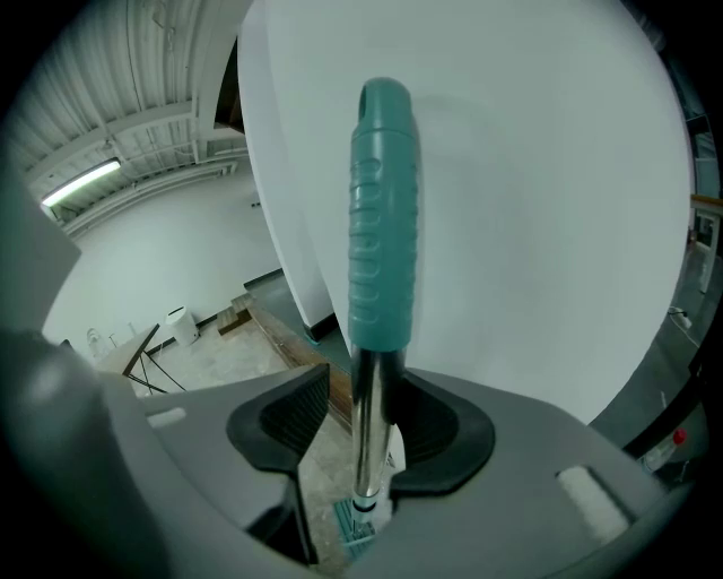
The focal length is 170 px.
Q: Work out how far the surface at (333, 318) is from the camera's viewpoint.
A: approx. 1.10 m
Q: Would you say the surface at (229, 353) lies more than 0.7 m from where the camera is?
A: yes
Q: Which is closer: the surface at (245, 316), the surface at (271, 327)?
A: the surface at (271, 327)
Q: Where along the depth axis is the surface at (207, 230), counting from the camera?
A: approx. 2.34 m
Q: So how far is the surface at (333, 318) from the surface at (207, 230)?
A: approx. 3.07 m
